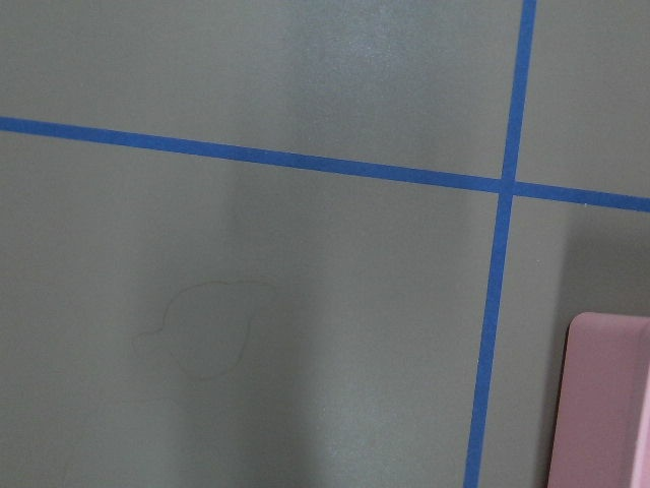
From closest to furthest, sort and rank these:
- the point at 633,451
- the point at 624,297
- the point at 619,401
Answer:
1. the point at 633,451
2. the point at 619,401
3. the point at 624,297

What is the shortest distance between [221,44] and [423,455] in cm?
32.2

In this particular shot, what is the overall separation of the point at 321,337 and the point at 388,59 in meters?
0.20

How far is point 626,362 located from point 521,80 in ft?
0.65

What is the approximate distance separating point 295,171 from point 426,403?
0.19m

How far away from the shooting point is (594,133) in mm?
329

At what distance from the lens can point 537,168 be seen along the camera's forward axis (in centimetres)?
32.9

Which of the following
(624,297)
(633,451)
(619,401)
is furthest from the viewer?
(624,297)

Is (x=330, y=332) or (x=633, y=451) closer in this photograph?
(x=633, y=451)

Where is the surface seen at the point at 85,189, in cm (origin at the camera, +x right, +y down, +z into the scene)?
(-17.1, -3.7, 33.3)

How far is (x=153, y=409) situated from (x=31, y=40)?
0.910ft

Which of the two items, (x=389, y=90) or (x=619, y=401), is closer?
(x=619, y=401)

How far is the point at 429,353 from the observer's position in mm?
328

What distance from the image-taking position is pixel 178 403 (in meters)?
0.33

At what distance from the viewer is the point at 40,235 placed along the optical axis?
333mm

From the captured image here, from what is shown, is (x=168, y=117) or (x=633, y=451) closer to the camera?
(x=633, y=451)

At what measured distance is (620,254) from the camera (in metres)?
0.33

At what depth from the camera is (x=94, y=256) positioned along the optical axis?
33.2 cm

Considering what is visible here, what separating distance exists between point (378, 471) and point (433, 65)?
0.29 metres

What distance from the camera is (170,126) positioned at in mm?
333

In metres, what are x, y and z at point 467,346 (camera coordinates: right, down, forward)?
(0.099, 0.072, 0.328)

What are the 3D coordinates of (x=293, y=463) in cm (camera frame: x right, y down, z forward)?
(-2.3, 15.4, 32.7)

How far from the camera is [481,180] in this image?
330 mm
